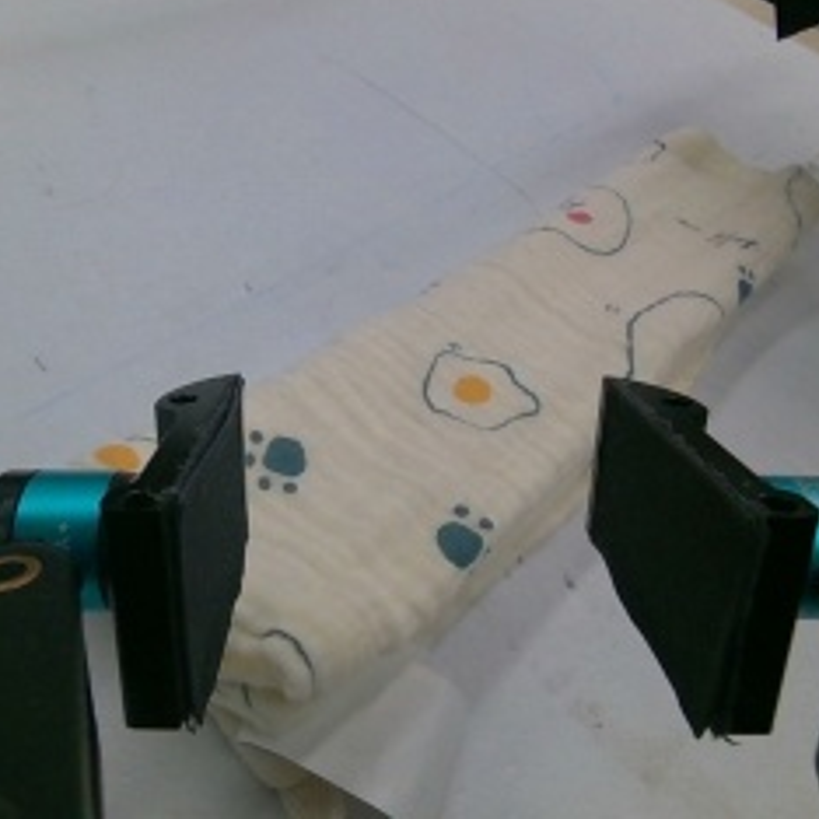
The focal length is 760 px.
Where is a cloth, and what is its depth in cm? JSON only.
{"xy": [421, 435], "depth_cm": 18.0}
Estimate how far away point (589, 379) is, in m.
0.201
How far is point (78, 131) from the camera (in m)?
0.261
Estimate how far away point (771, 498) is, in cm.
7.2
